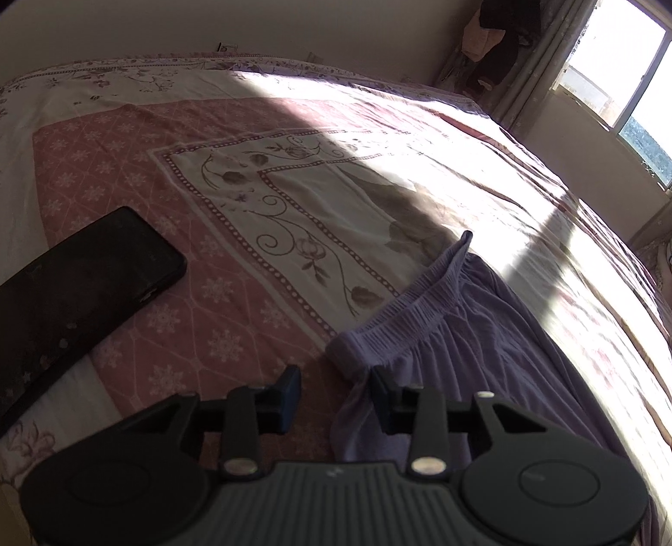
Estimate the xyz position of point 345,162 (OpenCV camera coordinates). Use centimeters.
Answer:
(1.1, -13.0, 36.5)

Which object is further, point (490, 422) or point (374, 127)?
point (374, 127)

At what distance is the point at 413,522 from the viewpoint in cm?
4.3

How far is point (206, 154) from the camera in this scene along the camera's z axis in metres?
0.28

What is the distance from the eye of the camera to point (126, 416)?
11.6 centimetres

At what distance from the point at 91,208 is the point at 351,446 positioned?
0.773 feet

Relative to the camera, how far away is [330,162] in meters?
0.35

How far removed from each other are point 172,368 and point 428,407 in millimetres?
125

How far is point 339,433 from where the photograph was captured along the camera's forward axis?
14.4 centimetres

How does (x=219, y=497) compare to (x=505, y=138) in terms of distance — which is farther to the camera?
(x=505, y=138)

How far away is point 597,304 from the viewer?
0.42m

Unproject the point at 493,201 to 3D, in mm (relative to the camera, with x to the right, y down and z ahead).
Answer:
(264, -123, 487)

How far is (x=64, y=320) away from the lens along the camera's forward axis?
0.399ft

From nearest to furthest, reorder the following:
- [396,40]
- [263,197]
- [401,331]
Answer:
1. [401,331]
2. [263,197]
3. [396,40]

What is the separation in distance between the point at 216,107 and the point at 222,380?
1.177ft

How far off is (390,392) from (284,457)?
7.0 centimetres

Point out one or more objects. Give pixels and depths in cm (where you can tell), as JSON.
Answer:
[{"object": "window", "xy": [631, 93]}, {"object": "black phone", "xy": [71, 295], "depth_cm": 13.1}]

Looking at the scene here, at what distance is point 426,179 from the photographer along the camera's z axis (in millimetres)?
422
